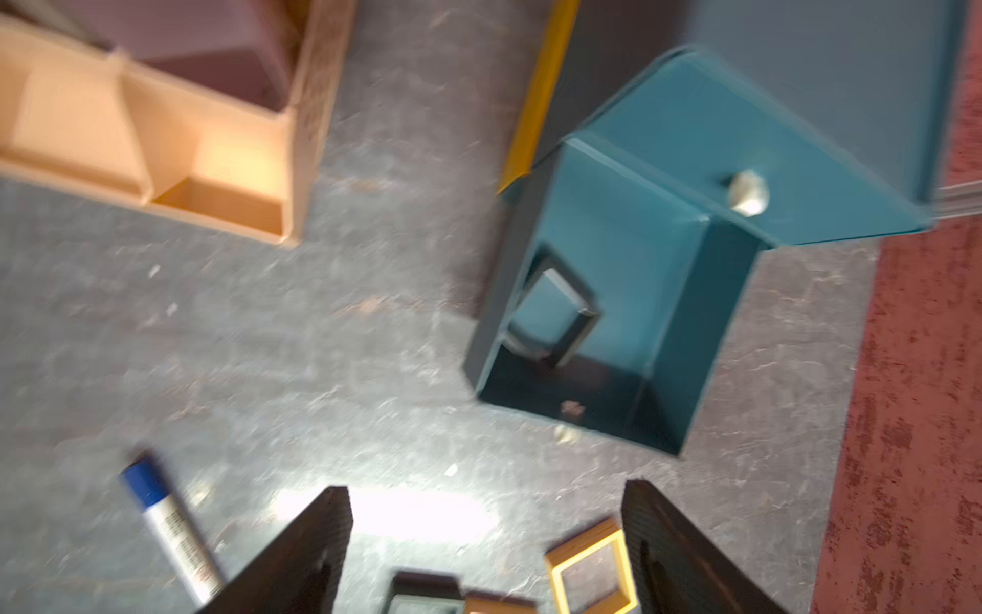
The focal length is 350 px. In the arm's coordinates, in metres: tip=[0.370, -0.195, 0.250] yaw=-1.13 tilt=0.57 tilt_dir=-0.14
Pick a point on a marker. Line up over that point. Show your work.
Marker: at (189, 557)
Where the gripper would land: (402, 362)
Gap right in the picture ≈ -0.159 m
Gap up in the picture ≈ -0.128 m
Picture right, in the arm's axes = (cos(yaw), sin(yaw)) = (cos(-1.13), sin(-1.13)) = (0.427, -0.904)
Picture up, in the arm's axes = (-sin(yaw), cos(yaw)) = (0.904, 0.427)
Move = gap right * picture right + gap up * picture up = -0.159 * (0.427, -0.904) + (-0.128) * (0.904, 0.427) = (-0.184, 0.089) m
New position = tip + move = (0.370, -0.195) + (-0.184, 0.089) = (0.186, -0.106) m
Distance to move = sqrt((-0.184)^2 + 0.089^2) = 0.204 m
Already lined up (within 0.02 m)? 0.204 >= 0.02, so no
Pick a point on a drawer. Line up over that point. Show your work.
Drawer: at (693, 122)
Where the gripper would land: (402, 362)
Gap right in the picture ≈ 0.122 m
Gap up in the picture ≈ 0.134 m
Picture right, in the arm's axes = (cos(yaw), sin(yaw)) = (cos(-1.13), sin(-1.13)) = (0.427, -0.904)
Picture up, in the arm's axes = (-sin(yaw), cos(yaw)) = (0.904, 0.427)
Move = gap right * picture right + gap up * picture up = 0.122 * (0.427, -0.904) + 0.134 * (0.904, 0.427) = (0.173, -0.053) m
New position = tip + move = (0.370, -0.195) + (0.173, -0.053) = (0.543, -0.248) m
Distance to move = sqrt(0.173^2 + (-0.053)^2) = 0.181 m
Already lined up (within 0.02 m)? 0.181 >= 0.02, so no
